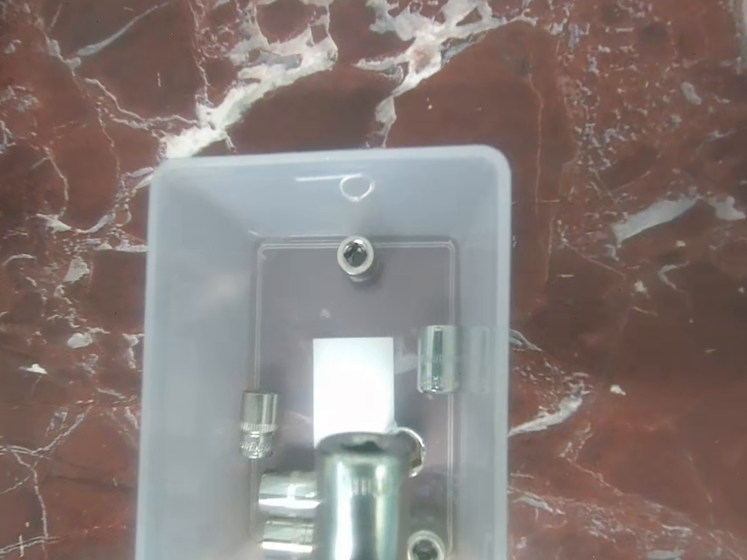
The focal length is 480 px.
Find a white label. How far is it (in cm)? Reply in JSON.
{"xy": [350, 383], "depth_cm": 21.0}
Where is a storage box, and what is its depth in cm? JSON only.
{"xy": [326, 159], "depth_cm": 14.2}
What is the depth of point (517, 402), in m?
0.20
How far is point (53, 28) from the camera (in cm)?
24.1
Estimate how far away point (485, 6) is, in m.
0.21
